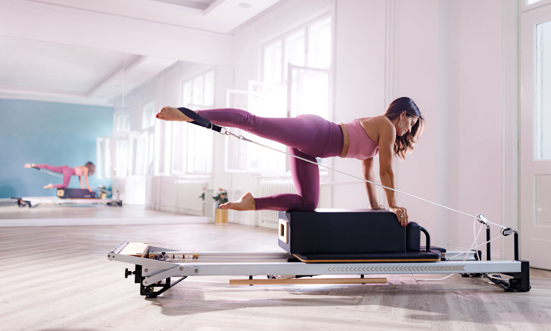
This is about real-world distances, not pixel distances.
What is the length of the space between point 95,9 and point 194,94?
200 centimetres

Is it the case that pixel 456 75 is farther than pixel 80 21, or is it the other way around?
pixel 80 21

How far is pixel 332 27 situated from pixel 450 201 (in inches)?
105

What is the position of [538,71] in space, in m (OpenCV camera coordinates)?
(2.12, -0.76, 3.29)

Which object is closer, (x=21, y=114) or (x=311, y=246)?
(x=311, y=246)

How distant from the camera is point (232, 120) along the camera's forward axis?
2.22 metres

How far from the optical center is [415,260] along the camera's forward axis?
2.30 meters

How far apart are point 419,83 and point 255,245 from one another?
2.28m

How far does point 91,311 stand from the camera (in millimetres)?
1874

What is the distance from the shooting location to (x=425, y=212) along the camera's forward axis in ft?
12.6

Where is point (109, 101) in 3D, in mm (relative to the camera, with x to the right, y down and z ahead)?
(-2695, -1034, 6641)

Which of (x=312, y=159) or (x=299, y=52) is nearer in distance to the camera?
(x=312, y=159)

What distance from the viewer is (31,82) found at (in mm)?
6137

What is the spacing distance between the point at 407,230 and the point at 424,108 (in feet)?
6.06

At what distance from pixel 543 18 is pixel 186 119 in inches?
117

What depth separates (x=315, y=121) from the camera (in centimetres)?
240

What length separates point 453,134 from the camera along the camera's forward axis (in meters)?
3.78

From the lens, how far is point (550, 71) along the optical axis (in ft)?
10.6

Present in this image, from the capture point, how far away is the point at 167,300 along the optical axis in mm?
2082

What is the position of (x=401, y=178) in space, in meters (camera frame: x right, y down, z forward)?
(1.25, 0.13, 4.07)

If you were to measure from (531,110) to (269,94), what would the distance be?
11.6 ft

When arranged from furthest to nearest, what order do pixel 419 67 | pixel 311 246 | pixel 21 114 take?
pixel 21 114 → pixel 419 67 → pixel 311 246

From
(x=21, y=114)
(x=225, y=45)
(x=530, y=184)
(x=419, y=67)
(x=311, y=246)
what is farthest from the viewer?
(x=225, y=45)
